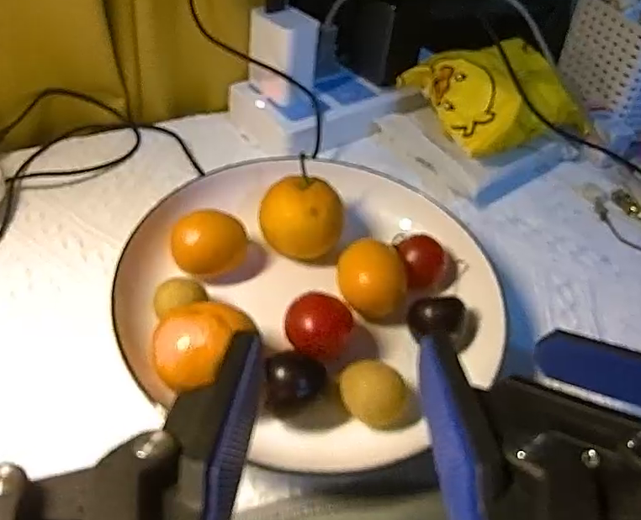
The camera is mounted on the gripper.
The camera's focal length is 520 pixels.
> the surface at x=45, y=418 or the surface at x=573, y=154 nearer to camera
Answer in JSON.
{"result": "surface at x=45, y=418"}
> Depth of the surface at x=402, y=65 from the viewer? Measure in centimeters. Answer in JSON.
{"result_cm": 35.2}
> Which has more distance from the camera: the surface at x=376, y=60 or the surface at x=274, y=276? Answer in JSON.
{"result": "surface at x=376, y=60"}
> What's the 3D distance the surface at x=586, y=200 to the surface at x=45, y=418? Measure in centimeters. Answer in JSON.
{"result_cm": 36.4}
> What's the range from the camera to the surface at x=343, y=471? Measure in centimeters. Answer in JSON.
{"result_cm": 16.8}
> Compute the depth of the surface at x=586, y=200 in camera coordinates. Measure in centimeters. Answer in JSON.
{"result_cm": 34.0}
